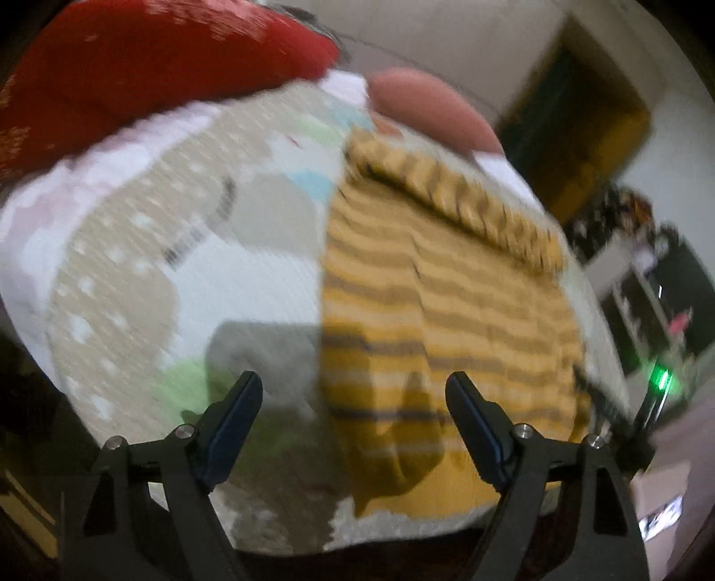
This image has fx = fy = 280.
pixel (413, 285) camera distance (cm) = 20.0
closest to lens, pixel (327, 214) or pixel (238, 514) = pixel (238, 514)
point-to-point distance pixel (238, 514)–pixel (315, 321) (cm) = 12.5
